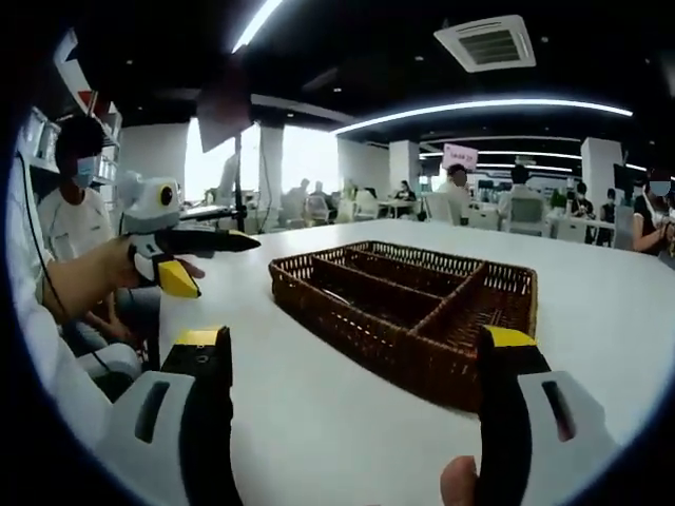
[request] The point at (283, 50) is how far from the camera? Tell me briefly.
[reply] Roughly 6.5 feet.
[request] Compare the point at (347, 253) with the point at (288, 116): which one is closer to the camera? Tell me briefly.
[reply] The point at (347, 253) sits closer.
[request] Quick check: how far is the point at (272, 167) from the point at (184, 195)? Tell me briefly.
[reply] Straight line: 6.1 feet.
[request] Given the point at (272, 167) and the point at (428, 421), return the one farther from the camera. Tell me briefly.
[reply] Farther: the point at (272, 167)
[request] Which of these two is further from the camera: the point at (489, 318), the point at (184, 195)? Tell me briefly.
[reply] My answer is the point at (184, 195).
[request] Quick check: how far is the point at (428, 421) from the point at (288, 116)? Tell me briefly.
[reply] Straight line: 16.6 feet.
